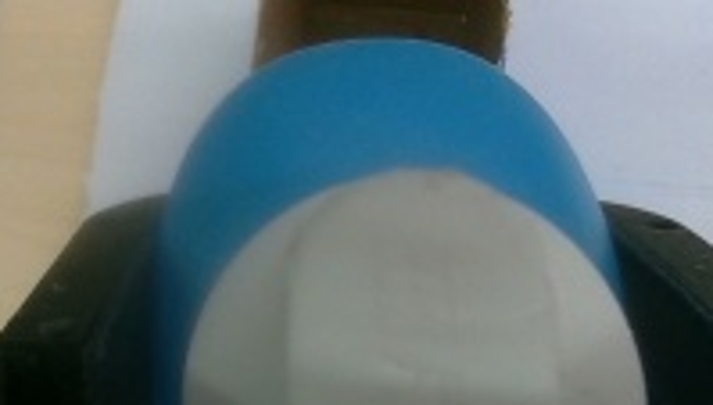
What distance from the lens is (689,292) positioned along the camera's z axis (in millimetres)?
81

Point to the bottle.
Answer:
(399, 130)

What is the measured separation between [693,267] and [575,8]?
1.341ft

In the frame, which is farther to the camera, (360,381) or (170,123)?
(170,123)

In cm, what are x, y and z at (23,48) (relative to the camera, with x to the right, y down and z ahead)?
(-22.0, -10.1, 49.6)

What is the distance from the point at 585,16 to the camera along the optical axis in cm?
46.6

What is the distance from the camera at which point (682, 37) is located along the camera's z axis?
1.517 ft

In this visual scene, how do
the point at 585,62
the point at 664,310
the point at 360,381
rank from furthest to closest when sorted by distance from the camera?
1. the point at 585,62
2. the point at 664,310
3. the point at 360,381

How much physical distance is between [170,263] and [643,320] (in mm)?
53

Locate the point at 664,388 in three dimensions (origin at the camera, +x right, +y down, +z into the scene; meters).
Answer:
(0.033, 0.020, 0.085)

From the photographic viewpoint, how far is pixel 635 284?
0.090 meters

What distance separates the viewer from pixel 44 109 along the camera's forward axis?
1.614ft

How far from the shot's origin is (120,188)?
47.0 cm

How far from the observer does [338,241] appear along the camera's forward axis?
0.069m

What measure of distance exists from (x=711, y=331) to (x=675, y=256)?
1.5 centimetres

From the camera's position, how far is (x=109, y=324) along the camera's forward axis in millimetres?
72

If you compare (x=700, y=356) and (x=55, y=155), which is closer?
(x=700, y=356)

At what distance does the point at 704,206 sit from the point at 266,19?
278 millimetres
